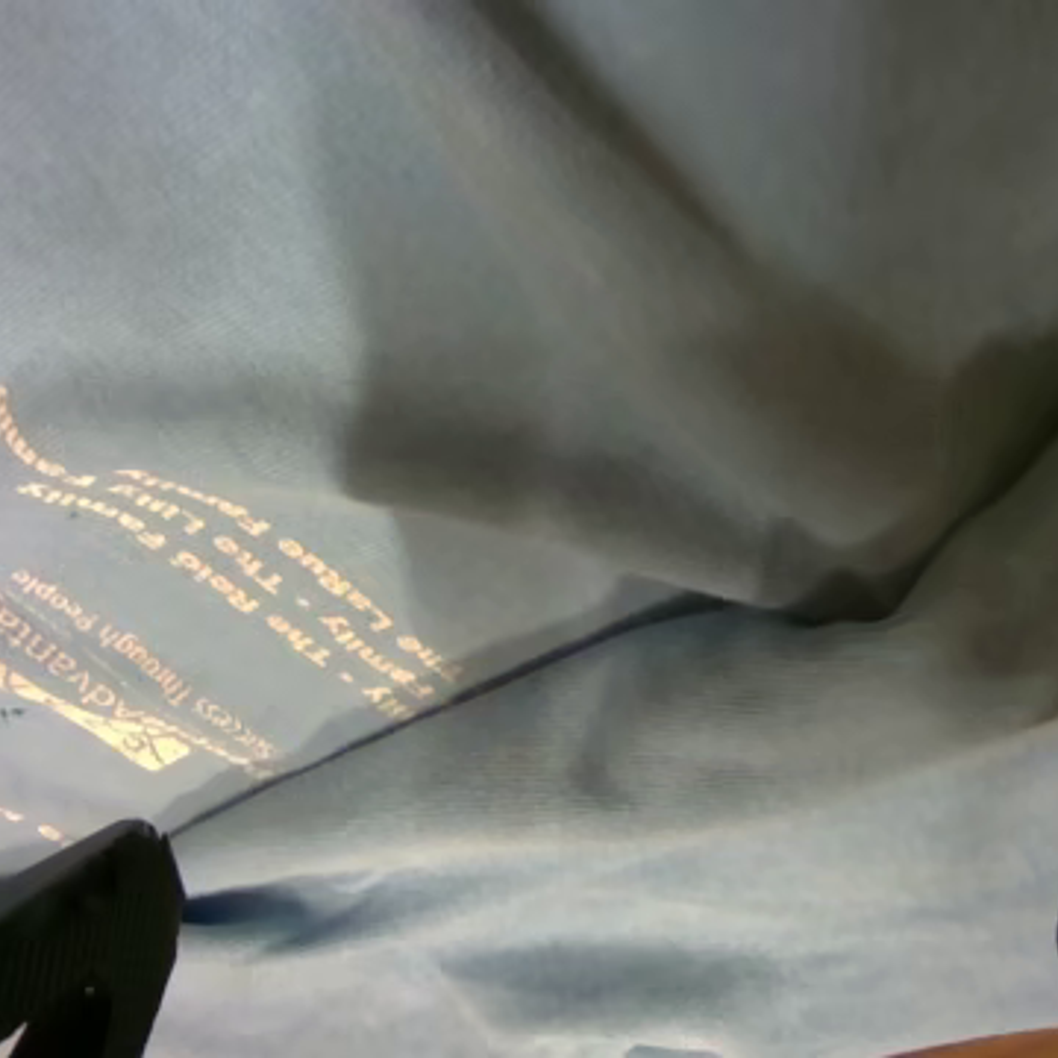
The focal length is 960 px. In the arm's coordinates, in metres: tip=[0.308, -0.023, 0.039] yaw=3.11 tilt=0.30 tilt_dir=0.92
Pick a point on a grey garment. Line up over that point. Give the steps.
Grey garment: at (900, 380)
Spot straight below the gripper: (678, 589)
Gap right in the image ≈ 0.024 m
Gap up in the image ≈ 0.033 m
Image right, in the arm's axes = (cos(yaw), sin(yaw)) = (cos(3.11), sin(3.11)) = (-1.000, 0.032)
Image up, in the arm's axes = (-sin(yaw), cos(yaw)) = (-0.032, -1.000)
Move = gap right × image right + gap up × image up = 0.024 × (-1.000, 0.032) + 0.033 × (-0.032, -1.000) = (-0.025, -0.032) m
Target = tip + move = (0.308, -0.023) + (-0.025, -0.032) = (0.283, -0.055) m
Length of the move = √((-0.025)² + (-0.032)²) = 0.041 m
Lined up before moving (within 0.02 m)? 0.041 ≥ 0.02, so no
